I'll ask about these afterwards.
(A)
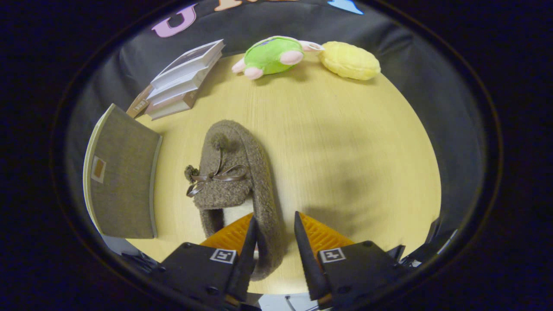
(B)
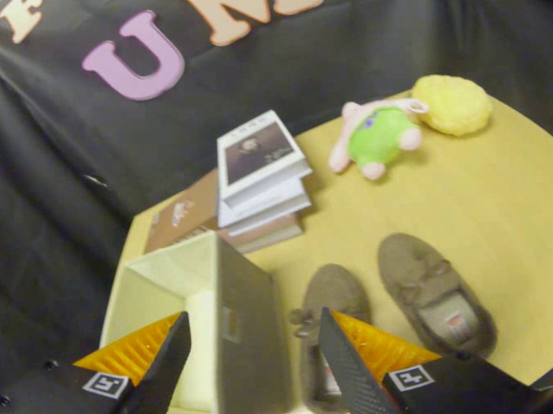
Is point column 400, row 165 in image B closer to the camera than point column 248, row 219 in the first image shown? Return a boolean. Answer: false
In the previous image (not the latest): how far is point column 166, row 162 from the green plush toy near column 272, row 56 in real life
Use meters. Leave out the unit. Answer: 0.344
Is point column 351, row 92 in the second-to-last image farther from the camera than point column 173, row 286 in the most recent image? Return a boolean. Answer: false
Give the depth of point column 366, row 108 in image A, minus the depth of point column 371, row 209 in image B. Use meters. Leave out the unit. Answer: -0.185
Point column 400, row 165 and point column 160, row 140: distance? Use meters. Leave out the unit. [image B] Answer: 0.793
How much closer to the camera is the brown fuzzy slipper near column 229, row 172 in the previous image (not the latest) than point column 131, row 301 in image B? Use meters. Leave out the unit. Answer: 0.208
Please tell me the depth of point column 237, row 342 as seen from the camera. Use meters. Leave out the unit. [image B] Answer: 0.226
